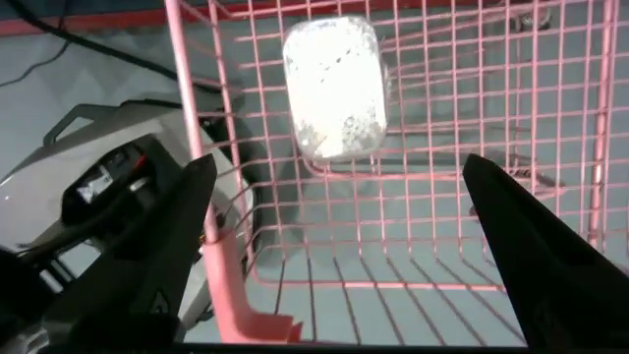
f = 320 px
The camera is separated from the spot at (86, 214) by 79.0 cm.
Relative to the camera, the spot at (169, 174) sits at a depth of 75.6 cm.
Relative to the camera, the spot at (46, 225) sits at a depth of 82.4 cm.
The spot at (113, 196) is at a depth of 78.3 cm.
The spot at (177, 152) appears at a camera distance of 75.0 cm.
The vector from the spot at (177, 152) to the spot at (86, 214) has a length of 28.1 cm.
